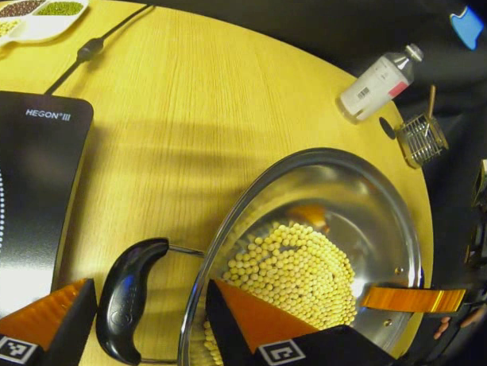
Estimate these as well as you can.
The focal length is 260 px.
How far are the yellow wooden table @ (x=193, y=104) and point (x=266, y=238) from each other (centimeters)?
approximately 16.6 centimeters

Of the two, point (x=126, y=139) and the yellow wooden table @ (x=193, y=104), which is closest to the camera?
point (x=126, y=139)

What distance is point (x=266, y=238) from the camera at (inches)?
approximately 8.4 inches

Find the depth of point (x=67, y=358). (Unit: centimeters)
approximately 6.1 centimeters

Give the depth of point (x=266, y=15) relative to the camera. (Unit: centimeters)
approximately 35.6 centimeters

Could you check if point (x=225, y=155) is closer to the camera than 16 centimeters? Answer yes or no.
no

